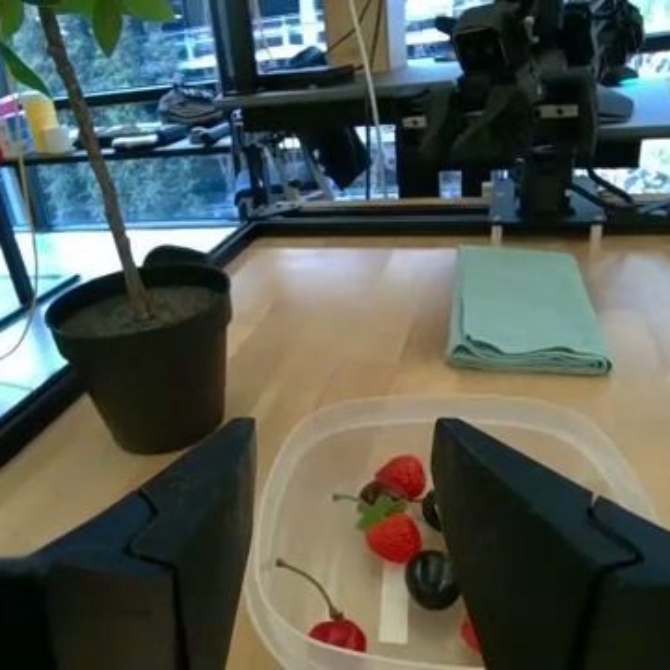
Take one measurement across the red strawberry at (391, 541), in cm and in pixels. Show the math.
True span ≈ 2.2 cm
Endpoints: (380, 554), (412, 521)
Span in the image = √((412 - 380)² + (554 - 521)²) = 46 px
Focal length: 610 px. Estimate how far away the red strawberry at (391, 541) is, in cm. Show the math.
Depth = focal length · true span / span in the image = 610 · 2.2 / 46 = 29.2 cm
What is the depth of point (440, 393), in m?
0.428
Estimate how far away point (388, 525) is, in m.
0.293
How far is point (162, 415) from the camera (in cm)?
38.1
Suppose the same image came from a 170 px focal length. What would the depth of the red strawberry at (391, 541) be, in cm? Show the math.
Depth = focal length · true span / span in the image = 170 · 2.2 / 46 = 8.1 cm
